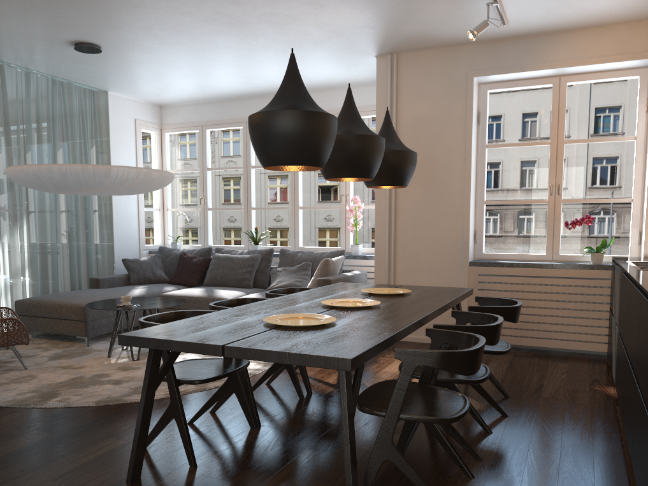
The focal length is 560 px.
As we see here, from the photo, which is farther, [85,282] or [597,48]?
[85,282]

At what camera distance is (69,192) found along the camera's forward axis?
5.19 metres

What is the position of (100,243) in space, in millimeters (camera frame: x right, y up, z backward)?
(-2732, -3, -6925)

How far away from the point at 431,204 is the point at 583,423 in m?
2.69

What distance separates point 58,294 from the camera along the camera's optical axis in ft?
19.1

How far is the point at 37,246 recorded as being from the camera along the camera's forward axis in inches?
241

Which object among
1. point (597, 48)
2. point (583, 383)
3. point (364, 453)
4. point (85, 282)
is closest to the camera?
point (364, 453)

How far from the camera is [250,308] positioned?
318cm

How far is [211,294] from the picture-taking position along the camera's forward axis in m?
5.94

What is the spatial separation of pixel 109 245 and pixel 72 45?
2.56m

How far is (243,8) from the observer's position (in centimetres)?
442

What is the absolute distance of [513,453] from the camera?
9.13 feet

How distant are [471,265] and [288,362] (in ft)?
11.7

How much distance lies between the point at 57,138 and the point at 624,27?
224 inches

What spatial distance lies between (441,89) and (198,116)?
3.60 m

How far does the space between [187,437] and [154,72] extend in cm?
469

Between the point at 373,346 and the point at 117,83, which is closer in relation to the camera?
the point at 373,346

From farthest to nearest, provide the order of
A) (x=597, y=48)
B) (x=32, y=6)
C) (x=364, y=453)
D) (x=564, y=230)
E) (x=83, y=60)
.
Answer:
1. (x=564, y=230)
2. (x=83, y=60)
3. (x=597, y=48)
4. (x=32, y=6)
5. (x=364, y=453)

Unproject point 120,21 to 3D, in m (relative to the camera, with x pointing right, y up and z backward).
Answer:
(-1.64, 1.78, -4.69)

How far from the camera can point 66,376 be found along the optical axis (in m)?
4.23

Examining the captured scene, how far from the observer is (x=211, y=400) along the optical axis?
10.4 feet

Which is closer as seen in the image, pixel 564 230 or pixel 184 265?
pixel 184 265

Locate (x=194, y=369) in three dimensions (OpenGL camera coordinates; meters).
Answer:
(-0.68, -0.66, -2.90)
